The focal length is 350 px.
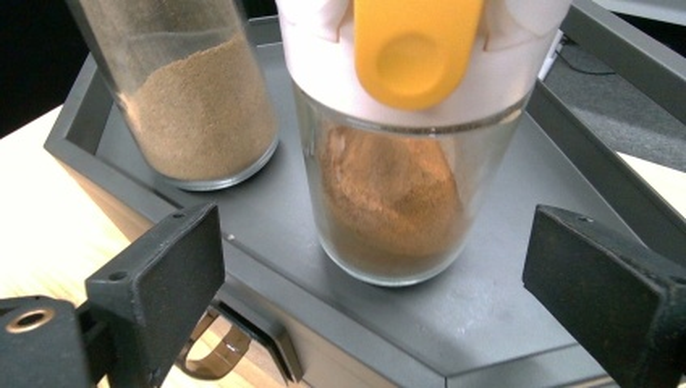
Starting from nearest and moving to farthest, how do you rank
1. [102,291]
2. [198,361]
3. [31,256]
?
1. [102,291]
2. [198,361]
3. [31,256]

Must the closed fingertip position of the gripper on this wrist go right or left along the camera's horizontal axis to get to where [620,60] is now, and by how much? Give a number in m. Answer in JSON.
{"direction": "right", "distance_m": 0.196}

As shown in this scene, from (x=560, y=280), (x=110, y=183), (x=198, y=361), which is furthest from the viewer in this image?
(x=198, y=361)

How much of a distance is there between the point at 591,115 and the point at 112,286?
1747mm

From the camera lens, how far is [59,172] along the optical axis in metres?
0.335

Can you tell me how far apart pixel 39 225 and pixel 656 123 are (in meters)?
1.880

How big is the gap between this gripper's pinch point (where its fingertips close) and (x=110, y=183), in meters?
0.129

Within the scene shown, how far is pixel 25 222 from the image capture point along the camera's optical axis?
0.977 feet

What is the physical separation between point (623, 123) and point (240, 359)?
5.575 feet

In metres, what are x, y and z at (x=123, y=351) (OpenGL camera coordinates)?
(-0.039, -0.028, -0.063)

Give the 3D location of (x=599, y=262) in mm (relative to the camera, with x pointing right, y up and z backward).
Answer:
(53, -14, -72)

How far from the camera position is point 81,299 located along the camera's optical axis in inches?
9.97

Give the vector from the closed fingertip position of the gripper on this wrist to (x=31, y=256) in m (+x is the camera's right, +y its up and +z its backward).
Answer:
(-0.255, -0.043, -0.165)

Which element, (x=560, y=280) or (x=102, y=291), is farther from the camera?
(x=560, y=280)

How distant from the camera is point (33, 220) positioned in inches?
11.76

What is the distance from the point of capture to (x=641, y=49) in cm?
24.4

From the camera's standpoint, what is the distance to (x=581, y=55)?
1659mm

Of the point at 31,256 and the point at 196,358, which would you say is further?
the point at 31,256

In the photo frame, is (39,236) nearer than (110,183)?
No

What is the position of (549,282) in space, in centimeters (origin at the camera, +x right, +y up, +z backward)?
(5.2, -2.2, -8.8)

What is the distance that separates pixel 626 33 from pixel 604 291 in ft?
0.909

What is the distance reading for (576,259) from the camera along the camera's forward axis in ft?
0.258

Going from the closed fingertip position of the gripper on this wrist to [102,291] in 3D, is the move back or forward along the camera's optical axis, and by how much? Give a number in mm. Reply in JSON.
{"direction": "back", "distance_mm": 53}

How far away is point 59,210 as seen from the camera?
0.306m

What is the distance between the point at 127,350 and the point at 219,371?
18.3cm

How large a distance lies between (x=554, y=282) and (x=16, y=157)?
18.15 inches

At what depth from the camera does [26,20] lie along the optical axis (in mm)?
756
